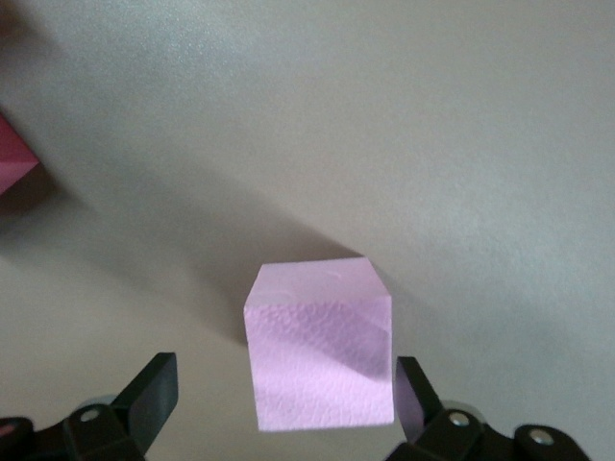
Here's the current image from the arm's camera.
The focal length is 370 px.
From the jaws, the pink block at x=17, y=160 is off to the left as seen in the photo.
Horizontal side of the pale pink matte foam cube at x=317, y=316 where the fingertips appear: left
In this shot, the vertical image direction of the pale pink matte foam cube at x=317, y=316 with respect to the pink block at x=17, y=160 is down.
